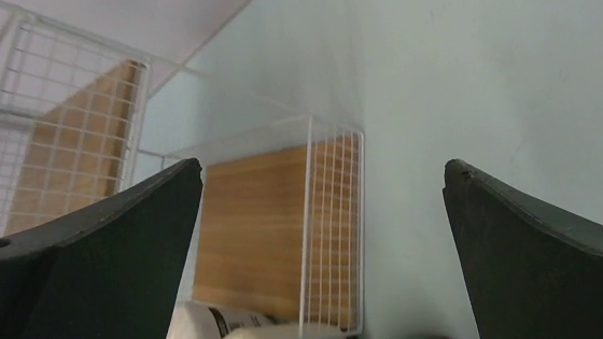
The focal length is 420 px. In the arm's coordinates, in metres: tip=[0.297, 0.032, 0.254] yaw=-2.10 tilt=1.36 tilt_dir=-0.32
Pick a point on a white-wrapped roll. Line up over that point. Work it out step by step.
White-wrapped roll: at (196, 335)
Going straight down, the gripper lands at: (547, 228)
Offset right in the image ≈ -0.306 m
Offset up in the image ≈ -0.081 m
Image right, in the arm's axes = (cos(yaw), sin(yaw)) = (cos(-2.10), sin(-2.10)) = (-0.505, -0.863)
Image up, in the arm's axes = (-sin(yaw), cos(yaw)) = (0.863, -0.505)
Move = offset right × image right + offset up × image up = -0.306 × (-0.505, -0.863) + (-0.081) × (0.863, -0.505) = (0.085, 0.305) m
Target = tip + move = (0.297, 0.032) + (0.085, 0.305) = (0.382, 0.337) m
Length of the move = √(0.085² + 0.305²) = 0.317 m
Lined up before moving (within 0.02 m)? 0.317 ≥ 0.02, so no
